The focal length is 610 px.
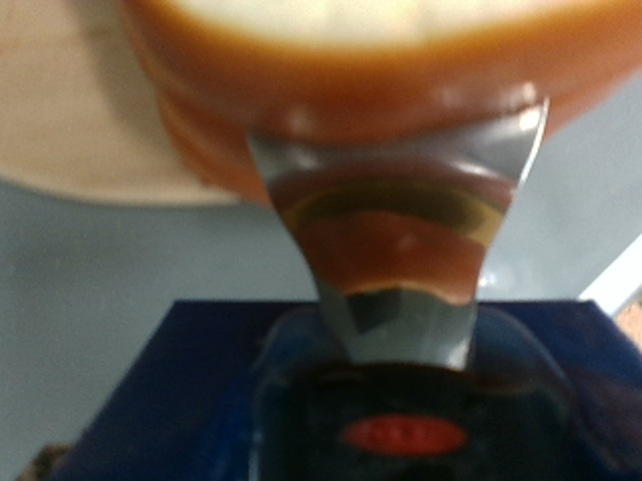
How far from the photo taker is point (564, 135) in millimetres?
142

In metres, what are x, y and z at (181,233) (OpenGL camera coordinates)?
(-0.034, 0.001, -0.138)

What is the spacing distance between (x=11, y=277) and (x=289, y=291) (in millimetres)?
62

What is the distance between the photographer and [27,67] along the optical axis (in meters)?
0.127

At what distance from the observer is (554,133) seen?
14.3 centimetres

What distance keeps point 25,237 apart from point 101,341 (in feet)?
0.096

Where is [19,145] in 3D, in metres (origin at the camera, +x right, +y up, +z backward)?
(-0.064, 0.019, -0.126)

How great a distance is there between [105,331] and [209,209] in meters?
0.036

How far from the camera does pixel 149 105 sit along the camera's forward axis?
0.416 ft

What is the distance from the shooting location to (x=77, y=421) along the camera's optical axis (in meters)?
0.135

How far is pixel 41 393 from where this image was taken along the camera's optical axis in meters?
0.136

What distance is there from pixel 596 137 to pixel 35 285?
0.132m

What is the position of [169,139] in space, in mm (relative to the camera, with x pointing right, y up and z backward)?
(-33, 20, -126)

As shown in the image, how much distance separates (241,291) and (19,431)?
0.188ft

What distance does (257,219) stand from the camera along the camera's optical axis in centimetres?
13.7

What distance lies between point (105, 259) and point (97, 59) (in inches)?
1.70

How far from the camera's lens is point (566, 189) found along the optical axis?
140 mm

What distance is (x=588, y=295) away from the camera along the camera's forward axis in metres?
0.141
